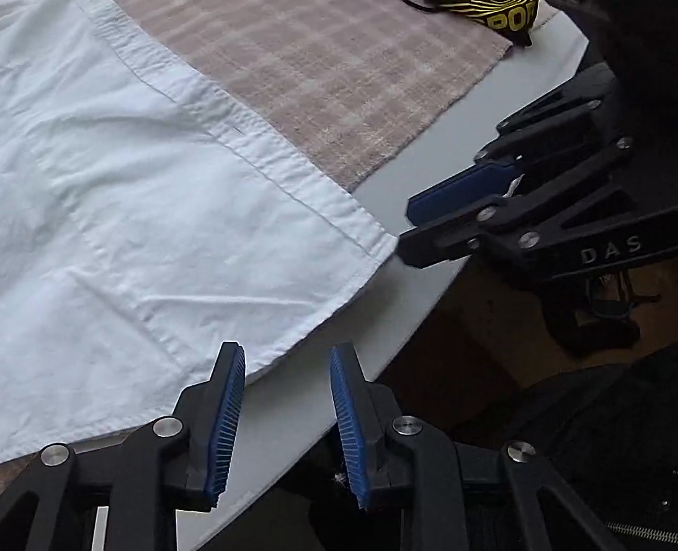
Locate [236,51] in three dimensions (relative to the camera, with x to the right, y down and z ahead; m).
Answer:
(-0.066, -0.152, 0.219)

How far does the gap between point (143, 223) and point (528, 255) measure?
15.9 centimetres

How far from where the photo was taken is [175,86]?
0.629ft

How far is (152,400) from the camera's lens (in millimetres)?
137

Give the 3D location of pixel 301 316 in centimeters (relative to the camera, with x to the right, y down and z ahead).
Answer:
(-1.5, 1.7, 15.6)

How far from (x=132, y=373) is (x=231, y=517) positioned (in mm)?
74

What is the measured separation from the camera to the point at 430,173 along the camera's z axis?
0.214 meters

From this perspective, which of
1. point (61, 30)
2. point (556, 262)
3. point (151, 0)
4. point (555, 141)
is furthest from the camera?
point (151, 0)

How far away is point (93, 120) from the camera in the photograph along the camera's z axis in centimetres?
16.9

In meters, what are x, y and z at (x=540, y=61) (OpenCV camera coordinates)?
(0.225, -0.220, 0.318)

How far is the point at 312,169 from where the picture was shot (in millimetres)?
184

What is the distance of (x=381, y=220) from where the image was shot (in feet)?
0.635

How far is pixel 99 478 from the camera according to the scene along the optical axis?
57 mm

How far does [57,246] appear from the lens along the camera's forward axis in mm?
148

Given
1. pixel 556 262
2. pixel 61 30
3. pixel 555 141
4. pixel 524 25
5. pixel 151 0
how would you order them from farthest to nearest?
pixel 524 25, pixel 151 0, pixel 61 30, pixel 555 141, pixel 556 262

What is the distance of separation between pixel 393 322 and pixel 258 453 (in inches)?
3.32

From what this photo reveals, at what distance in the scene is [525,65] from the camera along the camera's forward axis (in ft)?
0.994

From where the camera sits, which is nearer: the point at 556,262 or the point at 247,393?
the point at 556,262

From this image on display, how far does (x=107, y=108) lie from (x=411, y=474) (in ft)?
0.743

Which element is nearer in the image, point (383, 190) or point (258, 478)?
point (258, 478)

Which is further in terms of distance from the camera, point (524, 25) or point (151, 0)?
point (524, 25)

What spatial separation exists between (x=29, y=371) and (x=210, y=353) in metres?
0.091

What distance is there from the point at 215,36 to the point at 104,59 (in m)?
0.081
